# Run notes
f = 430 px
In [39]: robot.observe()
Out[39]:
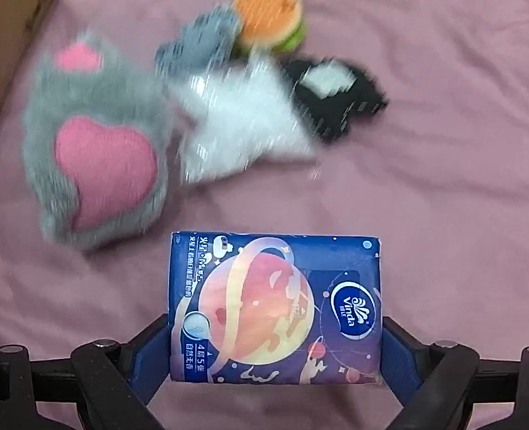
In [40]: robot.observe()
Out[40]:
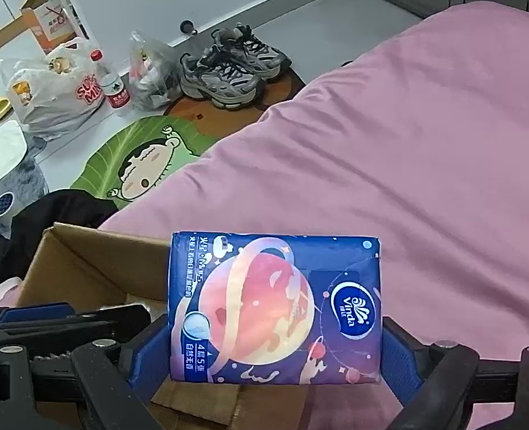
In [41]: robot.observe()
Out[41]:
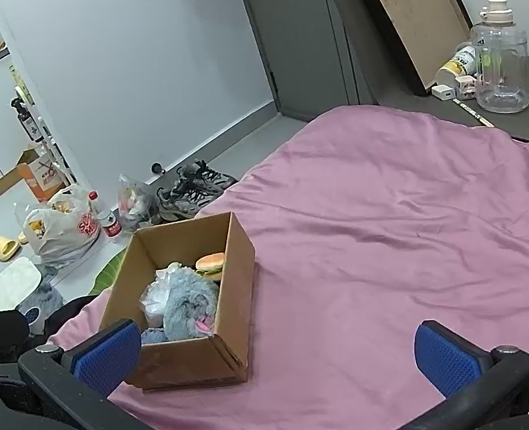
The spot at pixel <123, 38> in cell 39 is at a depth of 11.2 in.
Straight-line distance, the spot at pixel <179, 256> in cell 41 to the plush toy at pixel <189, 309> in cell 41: 5.5 in.
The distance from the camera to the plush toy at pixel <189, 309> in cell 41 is 18.7 in.
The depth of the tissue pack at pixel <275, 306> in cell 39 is 4.9 in.
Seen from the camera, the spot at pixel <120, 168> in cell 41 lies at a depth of 62.5 in.
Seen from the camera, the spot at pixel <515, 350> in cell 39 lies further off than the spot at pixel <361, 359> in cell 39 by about 3.4 in.
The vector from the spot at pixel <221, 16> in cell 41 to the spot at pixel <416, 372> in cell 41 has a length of 63.4 in.
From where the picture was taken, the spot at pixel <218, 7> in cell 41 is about 63.1 in away.
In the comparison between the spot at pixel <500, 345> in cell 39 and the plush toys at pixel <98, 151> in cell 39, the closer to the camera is the plush toys at pixel <98, 151> in cell 39.
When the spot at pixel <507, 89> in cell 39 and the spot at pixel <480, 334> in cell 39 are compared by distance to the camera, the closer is the spot at pixel <480, 334> in cell 39.
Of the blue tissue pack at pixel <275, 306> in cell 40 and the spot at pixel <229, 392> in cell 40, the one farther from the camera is the spot at pixel <229, 392> in cell 40.
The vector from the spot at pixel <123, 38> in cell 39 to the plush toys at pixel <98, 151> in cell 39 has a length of 6.1 in.
